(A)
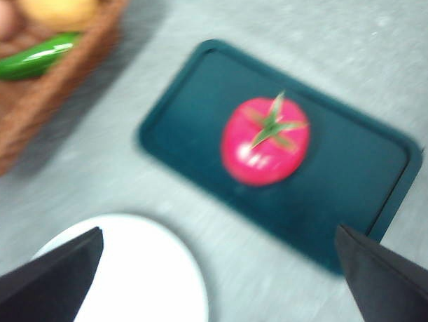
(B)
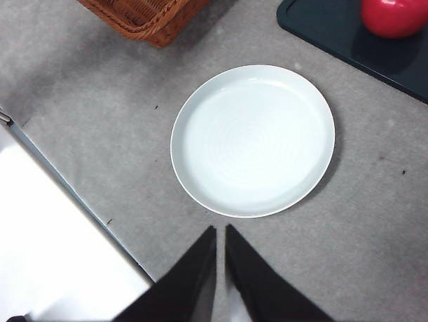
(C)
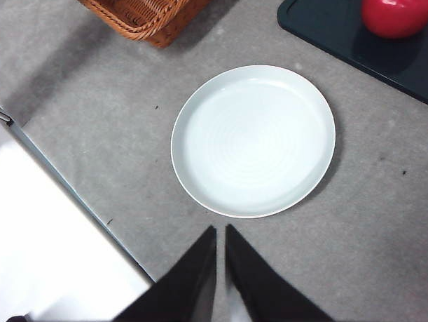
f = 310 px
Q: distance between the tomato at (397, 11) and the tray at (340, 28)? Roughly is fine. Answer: 3 inches
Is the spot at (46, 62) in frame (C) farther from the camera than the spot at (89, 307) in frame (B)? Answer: yep
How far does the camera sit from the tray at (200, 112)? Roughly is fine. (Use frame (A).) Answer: 14 inches
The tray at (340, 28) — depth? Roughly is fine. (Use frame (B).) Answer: 15 inches
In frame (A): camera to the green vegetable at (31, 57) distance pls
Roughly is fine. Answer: 14 inches
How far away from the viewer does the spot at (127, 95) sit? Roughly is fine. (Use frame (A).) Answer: 15 inches
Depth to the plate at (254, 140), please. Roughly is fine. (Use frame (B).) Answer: 14 inches
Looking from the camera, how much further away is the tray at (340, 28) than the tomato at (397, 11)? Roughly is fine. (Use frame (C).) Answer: 3 inches
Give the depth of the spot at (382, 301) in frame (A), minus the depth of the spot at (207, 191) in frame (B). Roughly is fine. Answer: -11 inches
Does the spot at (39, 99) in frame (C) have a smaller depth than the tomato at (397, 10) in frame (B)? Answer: nope
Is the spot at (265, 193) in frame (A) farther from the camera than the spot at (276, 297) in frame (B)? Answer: yep
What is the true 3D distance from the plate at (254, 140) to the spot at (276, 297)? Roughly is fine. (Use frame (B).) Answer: 12 inches
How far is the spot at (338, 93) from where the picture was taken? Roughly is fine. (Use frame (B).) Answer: 14 inches
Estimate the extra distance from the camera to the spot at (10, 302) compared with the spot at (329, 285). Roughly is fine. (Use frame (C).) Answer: 3 inches
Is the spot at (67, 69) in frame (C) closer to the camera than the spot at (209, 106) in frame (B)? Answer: nope
